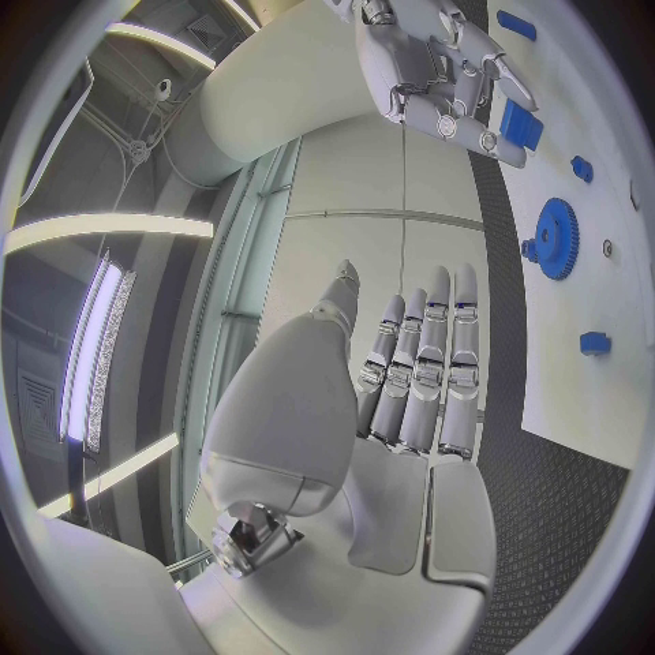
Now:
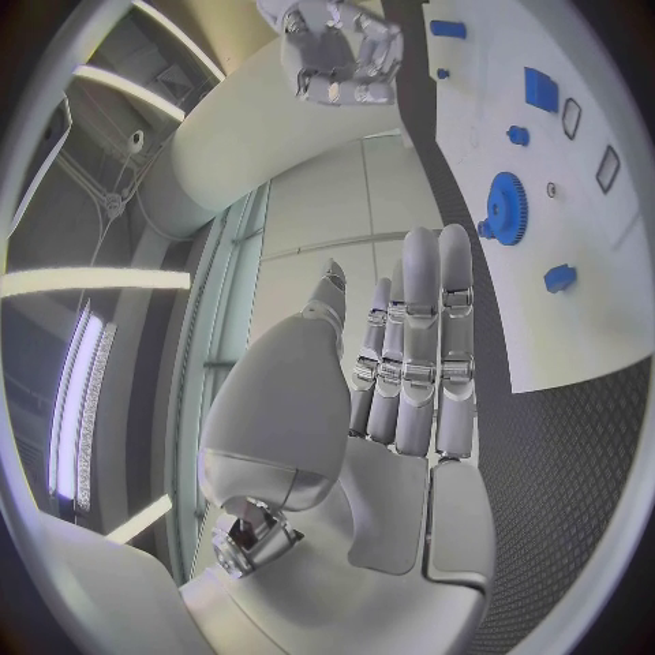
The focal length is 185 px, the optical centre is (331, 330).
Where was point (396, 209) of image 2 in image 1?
[432, 189]
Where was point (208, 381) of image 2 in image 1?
[224, 330]
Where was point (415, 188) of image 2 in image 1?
[454, 172]
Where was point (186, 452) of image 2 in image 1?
[196, 396]
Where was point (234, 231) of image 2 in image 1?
[260, 184]
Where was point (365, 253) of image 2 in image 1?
[394, 227]
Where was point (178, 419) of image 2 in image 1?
[191, 364]
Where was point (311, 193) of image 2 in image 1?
[344, 156]
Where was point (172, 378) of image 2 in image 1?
[189, 324]
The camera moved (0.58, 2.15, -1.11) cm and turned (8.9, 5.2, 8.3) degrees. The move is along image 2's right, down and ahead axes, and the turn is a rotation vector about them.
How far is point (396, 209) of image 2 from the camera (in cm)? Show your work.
In image 1: (432, 189)
Lens distortion: too large to triangulate
Depth by eye ≈ 107.1 cm
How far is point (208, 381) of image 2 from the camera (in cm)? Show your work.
In image 1: (224, 330)
Lens distortion: too large to triangulate
Depth by eye ≈ 167.5 cm
